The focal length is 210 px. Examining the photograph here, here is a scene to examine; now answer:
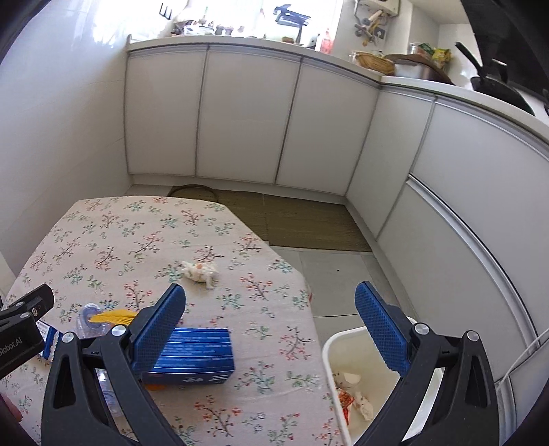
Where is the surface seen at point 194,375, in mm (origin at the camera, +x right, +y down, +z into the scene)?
(-80, 155, 170)

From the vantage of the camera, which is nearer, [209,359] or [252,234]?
[209,359]

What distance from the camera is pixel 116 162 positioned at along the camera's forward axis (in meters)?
0.788

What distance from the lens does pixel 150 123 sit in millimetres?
789

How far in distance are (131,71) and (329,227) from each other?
122.9 cm

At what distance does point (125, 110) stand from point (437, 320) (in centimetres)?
147.9

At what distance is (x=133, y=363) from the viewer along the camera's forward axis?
51 mm

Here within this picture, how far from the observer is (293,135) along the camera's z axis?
908 mm

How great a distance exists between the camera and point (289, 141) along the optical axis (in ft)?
3.034

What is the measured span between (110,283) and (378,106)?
1152 millimetres

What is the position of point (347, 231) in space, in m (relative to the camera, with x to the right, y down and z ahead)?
(0.376, 0.022, 0.995)

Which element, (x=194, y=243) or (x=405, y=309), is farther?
(x=405, y=309)

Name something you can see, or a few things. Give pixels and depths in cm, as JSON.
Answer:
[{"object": "woven mat", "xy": [308, 222], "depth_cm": 100.0}]

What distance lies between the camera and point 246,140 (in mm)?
905

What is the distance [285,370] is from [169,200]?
0.436 metres

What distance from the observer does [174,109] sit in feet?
2.526

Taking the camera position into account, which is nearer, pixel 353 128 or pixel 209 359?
pixel 209 359

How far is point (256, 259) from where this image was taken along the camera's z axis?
40.3 cm
